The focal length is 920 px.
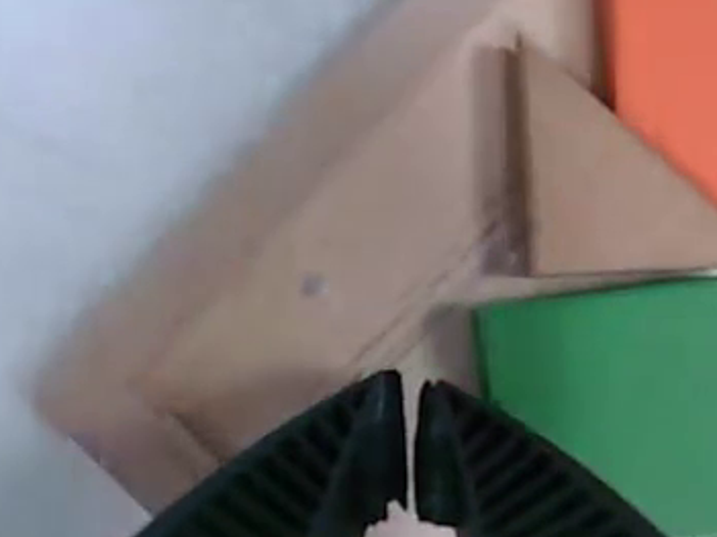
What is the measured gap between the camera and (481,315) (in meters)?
0.129

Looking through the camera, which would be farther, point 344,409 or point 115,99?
point 115,99

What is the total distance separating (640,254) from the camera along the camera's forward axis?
12.6 centimetres

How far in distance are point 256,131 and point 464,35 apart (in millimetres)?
34

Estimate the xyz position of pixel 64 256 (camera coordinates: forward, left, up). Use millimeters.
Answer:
(142, 43, 2)

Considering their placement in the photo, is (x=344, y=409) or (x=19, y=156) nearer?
(x=344, y=409)

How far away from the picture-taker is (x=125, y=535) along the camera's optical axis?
5.45 inches

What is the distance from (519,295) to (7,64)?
0.084 metres

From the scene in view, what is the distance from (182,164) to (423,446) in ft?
0.183

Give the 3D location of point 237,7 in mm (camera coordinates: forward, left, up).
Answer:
(140, 18, 39)

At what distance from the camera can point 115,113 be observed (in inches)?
5.58

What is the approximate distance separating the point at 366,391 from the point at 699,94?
2.43 inches

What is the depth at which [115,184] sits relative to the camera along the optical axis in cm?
14.1

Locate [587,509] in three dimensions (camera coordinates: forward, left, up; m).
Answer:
(0.096, -0.024, -0.026)

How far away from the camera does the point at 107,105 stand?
142 mm

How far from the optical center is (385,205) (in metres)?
0.136

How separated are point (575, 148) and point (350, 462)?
0.055 meters

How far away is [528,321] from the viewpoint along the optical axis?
0.127m

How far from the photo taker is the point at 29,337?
0.142m
